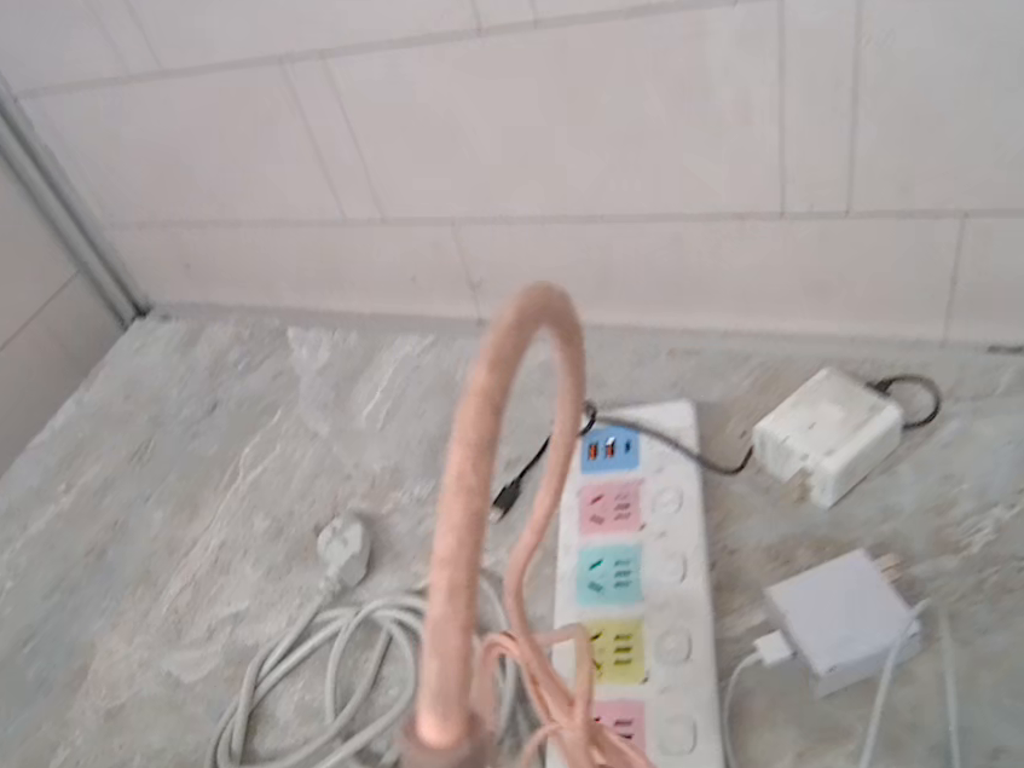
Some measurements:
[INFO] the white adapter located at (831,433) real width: 69 millimeters.
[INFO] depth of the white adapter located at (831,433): 439 millimeters.
